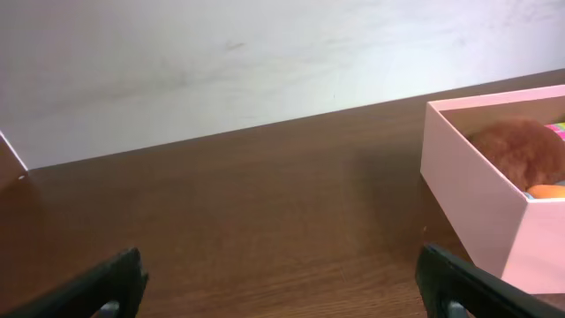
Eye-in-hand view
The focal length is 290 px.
L/R offset from the fingertips to the brown plush at (521, 146) ... 24.4 centimetres right
forward distance from the jaw tips along the approach axis to the brown plush at (521, 146) ... 19.7 centimetres
